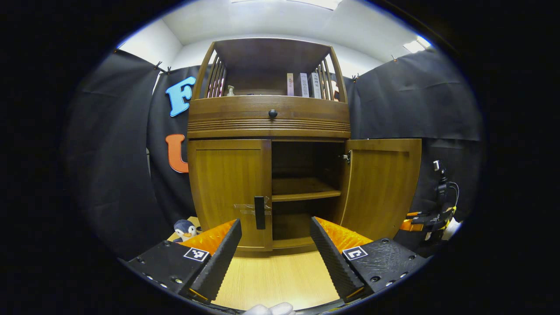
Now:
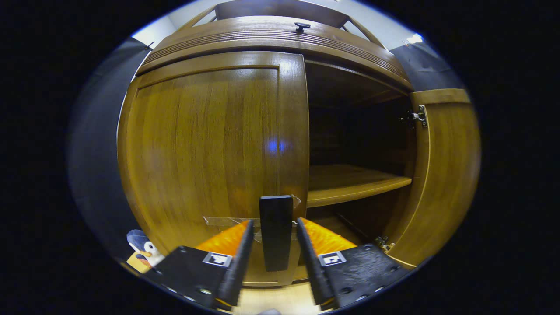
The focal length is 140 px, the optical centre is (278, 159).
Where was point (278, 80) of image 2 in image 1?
[260, 156]
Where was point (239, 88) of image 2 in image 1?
[245, 160]
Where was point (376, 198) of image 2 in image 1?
[328, 202]
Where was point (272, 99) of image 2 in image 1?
[258, 165]
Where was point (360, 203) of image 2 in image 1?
[321, 204]
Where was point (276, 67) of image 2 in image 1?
[260, 149]
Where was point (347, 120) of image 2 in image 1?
[318, 147]
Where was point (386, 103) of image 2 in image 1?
[337, 144]
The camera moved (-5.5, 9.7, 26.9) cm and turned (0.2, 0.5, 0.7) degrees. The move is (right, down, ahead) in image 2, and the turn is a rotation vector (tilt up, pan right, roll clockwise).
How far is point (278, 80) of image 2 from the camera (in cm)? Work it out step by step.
Match in image 1: (260, 156)
Lens distortion: too large to triangulate
Estimated depth ≈ 14.0 cm
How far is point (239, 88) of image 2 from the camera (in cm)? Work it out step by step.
Match in image 1: (245, 160)
Lens distortion: too large to triangulate
Estimated depth ≈ 13.4 cm
